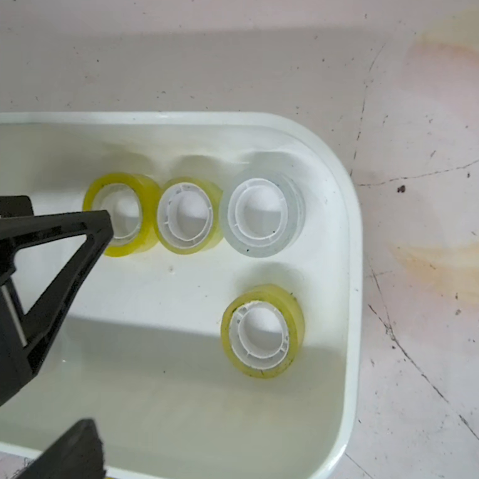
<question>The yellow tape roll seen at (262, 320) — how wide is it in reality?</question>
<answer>Roughly 1.9 in.</answer>
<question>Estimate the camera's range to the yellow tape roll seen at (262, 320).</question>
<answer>Roughly 9.9 in.</answer>
